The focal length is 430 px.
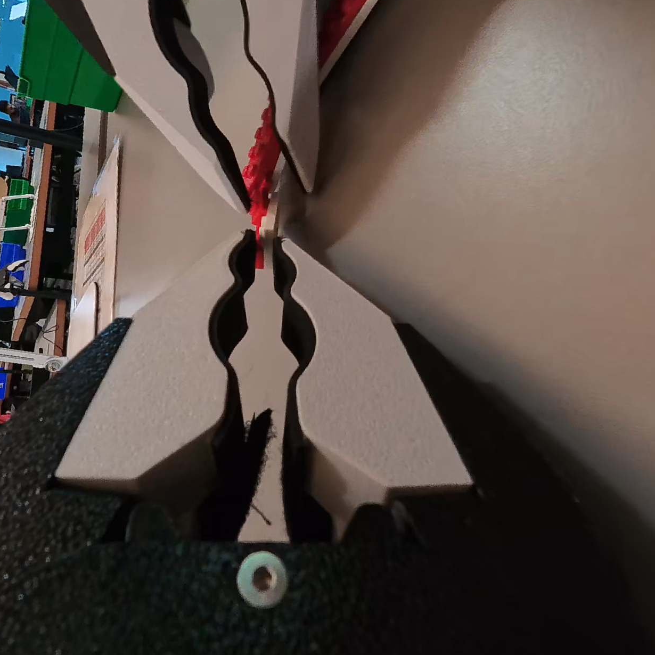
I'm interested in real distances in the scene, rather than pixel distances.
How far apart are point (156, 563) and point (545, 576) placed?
4.8 centimetres

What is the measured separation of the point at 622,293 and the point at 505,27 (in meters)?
0.069

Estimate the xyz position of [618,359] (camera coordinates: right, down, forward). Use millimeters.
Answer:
(50, 4, 88)

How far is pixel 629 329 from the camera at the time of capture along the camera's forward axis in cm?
8.7

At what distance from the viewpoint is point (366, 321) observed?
0.099 meters

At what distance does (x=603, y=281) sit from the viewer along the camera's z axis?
0.296ft

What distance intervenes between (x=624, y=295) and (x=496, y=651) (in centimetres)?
6.4

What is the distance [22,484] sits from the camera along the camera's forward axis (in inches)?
2.33

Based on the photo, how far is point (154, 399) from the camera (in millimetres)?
74

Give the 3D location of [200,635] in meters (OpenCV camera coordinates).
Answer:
(-0.014, 0.032, 0.048)

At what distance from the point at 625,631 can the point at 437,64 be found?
123mm

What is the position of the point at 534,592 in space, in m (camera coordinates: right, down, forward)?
(0.024, 0.031, 0.061)

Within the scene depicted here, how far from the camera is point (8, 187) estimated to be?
1.742 m

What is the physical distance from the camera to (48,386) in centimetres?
7.3

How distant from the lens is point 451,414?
0.267 ft

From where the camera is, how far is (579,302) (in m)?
0.093
